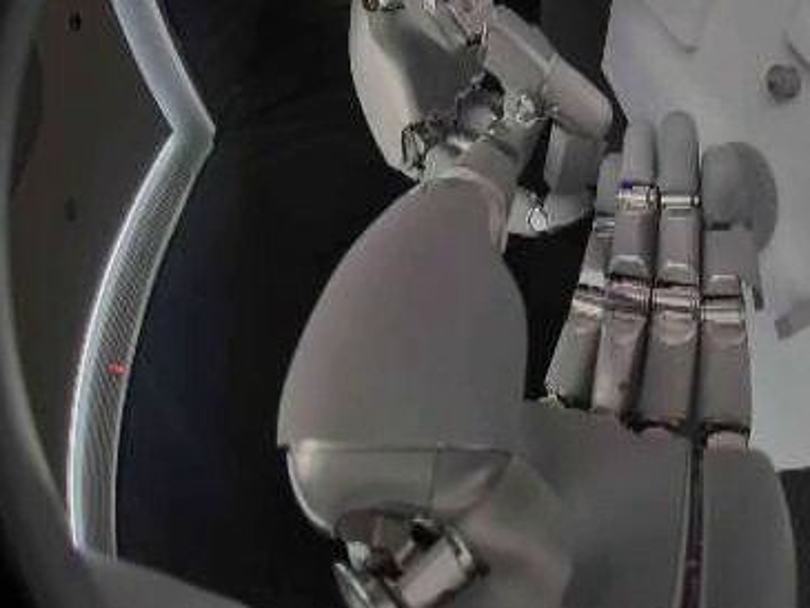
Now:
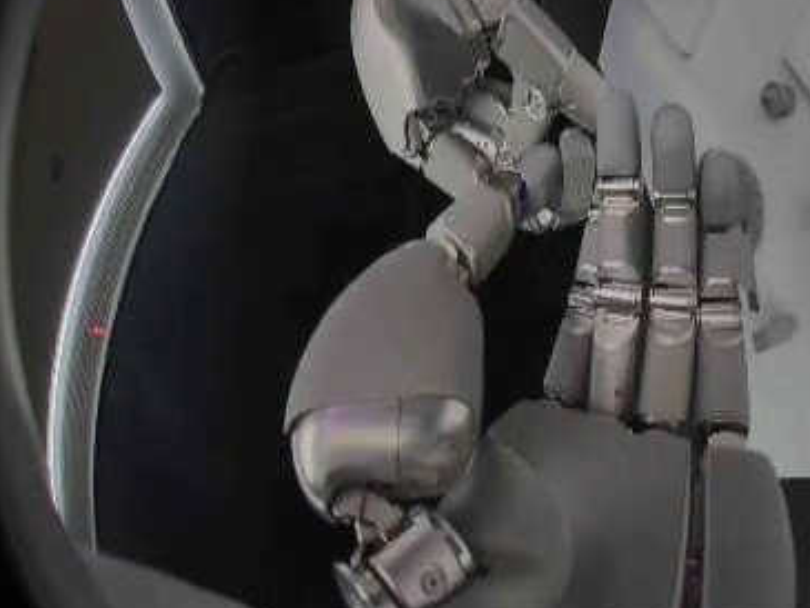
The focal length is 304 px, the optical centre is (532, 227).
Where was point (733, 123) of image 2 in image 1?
[740, 111]
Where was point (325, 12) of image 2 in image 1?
[328, 44]
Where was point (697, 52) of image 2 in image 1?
[700, 46]
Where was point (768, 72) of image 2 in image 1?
[772, 55]
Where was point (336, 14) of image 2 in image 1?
[339, 46]
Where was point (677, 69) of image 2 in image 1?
[681, 65]
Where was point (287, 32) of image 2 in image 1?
[292, 67]
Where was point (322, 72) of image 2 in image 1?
[329, 103]
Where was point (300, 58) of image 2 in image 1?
[307, 92]
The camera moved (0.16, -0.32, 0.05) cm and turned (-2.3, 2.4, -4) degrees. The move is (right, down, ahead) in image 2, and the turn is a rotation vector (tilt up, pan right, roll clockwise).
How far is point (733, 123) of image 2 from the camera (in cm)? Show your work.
Match in image 1: (740, 111)
Lens distortion: too large to triangulate
Depth by eye ≈ 16.5 cm
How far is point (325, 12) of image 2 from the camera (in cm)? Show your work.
Match in image 1: (328, 44)
Lens distortion: too large to triangulate
Depth by eye ≈ 110.4 cm
